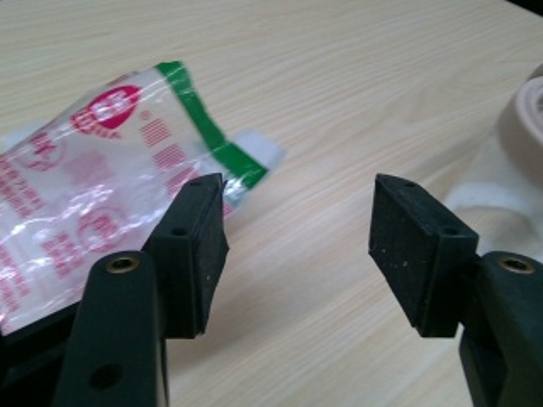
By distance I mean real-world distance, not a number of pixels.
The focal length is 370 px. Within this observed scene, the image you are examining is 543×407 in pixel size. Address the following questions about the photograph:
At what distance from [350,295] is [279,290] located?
3.9 cm

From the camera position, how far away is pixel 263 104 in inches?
11.83

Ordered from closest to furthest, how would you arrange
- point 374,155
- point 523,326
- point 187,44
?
point 523,326
point 374,155
point 187,44

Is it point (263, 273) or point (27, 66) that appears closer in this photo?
point (263, 273)

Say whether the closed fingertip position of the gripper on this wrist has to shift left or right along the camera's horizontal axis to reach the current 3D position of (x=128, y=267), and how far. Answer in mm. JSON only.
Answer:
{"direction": "left", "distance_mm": 40}

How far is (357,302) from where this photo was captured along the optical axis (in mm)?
197

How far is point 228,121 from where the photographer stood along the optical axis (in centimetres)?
28.3

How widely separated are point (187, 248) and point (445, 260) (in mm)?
53

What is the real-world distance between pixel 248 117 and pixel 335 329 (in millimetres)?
173

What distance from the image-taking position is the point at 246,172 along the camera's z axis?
0.159 metres

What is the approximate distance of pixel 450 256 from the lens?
0.246 ft

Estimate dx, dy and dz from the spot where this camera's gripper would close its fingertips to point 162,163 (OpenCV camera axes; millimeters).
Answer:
(-60, -20, 54)

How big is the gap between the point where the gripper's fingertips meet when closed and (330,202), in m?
0.131

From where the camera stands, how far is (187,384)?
16.8cm

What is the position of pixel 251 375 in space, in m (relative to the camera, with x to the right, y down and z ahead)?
(-0.009, 0.081, 0.172)

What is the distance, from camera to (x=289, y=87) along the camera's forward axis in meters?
0.318

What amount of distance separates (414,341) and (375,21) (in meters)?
0.357

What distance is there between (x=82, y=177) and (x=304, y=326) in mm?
126

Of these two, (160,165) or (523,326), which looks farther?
(160,165)

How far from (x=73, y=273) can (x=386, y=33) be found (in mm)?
382

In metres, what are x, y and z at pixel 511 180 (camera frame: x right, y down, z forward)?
(0.111, -0.011, 0.167)

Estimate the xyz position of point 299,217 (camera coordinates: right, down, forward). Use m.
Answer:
(0.017, 0.009, 0.231)

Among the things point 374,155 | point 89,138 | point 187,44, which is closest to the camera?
point 89,138

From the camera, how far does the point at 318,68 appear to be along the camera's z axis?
0.339 meters

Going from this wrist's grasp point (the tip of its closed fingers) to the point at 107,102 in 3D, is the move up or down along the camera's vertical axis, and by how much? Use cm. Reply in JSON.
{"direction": "up", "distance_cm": 4.4}

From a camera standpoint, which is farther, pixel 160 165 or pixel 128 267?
pixel 160 165

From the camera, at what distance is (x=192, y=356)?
0.175 metres
